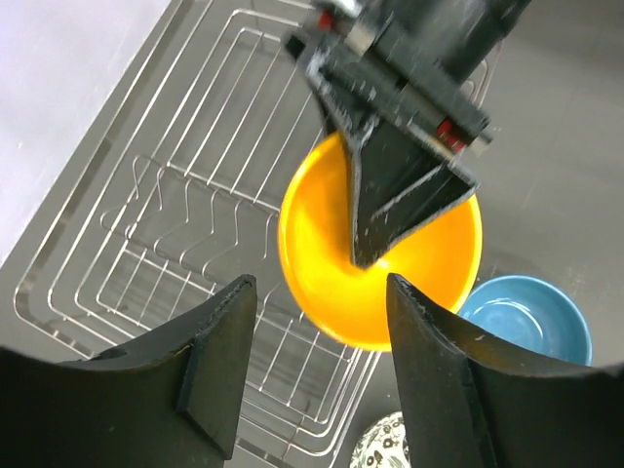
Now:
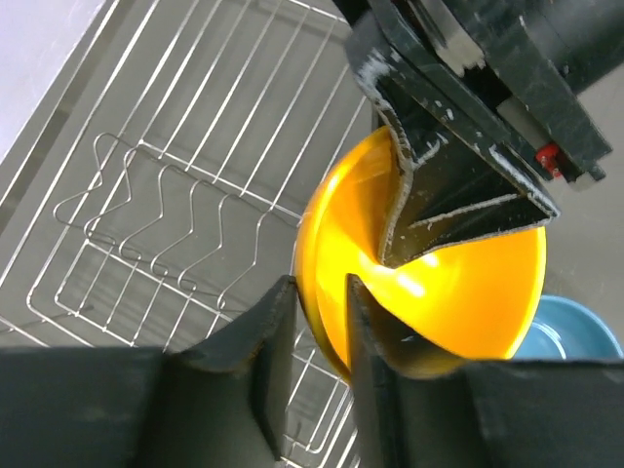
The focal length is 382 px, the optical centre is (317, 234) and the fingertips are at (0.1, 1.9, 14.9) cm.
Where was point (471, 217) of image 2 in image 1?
[415, 200]
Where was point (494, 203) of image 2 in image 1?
[427, 178]
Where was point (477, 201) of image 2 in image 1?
[415, 179]
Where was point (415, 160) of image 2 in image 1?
[359, 139]
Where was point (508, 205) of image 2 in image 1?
[437, 178]
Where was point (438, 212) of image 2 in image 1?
[389, 197]
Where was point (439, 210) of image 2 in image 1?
[389, 196]
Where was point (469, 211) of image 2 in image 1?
[411, 191]
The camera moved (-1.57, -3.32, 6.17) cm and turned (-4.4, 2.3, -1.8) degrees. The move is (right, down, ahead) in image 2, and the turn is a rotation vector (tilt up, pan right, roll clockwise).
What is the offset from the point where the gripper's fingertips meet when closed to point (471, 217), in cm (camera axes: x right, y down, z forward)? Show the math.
Same point in image 1: (415, 200)
Lens distortion: small
With the camera's turn undone = (415, 200) rotated by (4.4, -2.3, 1.8) degrees = (401, 174)
Disparity in x = 401 − 471 = -70 px
Pixels from centre = 401 − 317 = 84 px
Depth = (focal length × move right − pixels from centre × move ahead) ÷ disparity = (382 × (-1.57) − 84 × 6.17) ÷ (-70) = (-599.74 − 518.28) ÷ (-70) = -1118.02 ÷ (-70) = 16.0 cm
Right of the camera = (x − centre x) × depth ÷ focal length = (471 − 317) × 16.0 ÷ 382 = 6.5 cm
Down from the camera = (y − centre y) × depth ÷ focal length = (217 − 234) × 16.0 ÷ 382 = -0.7 cm
From the fingertips = (right, down, depth) − fingertips = (6.5, -0.7, 16.0) − (0.1, 1.9, 14.9) = (6.4, -2.6, 1.1) cm
Is that point where the fingertips would close? no
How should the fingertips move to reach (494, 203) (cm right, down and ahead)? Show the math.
Same point in image 1: (427, 178)
Lens distortion: small
With the camera's turn undone = (427, 178) rotated by (4.4, -2.3, 1.8) degrees = (414, 152)
Disparity in x = 414 − 494 = -80 px
Pixels from centre = 414 − 317 = 97 px
Depth = (focal length × move right − pixels from centre × move ahead) ÷ disparity = (382 × (-1.57) − 97 × 6.17) ÷ (-80) = (-599.74 − 598.49) ÷ (-80) = -1198.23 ÷ (-80) = 15.0 cm
Right of the camera = (x − centre x) × depth ÷ focal length = (494 − 317) × 15.0 ÷ 382 = 7.0 cm
Down from the camera = (y − centre y) × depth ÷ focal length = (203 − 234) × 15.0 ÷ 382 = -1.2 cm
From the fingertips = (right, down, depth) − fingertips = (7.0, -1.2, 15.0) − (0.1, 1.9, 14.9) = (6.9, -3.1, 0.1) cm
Is that point where the fingertips would close? no
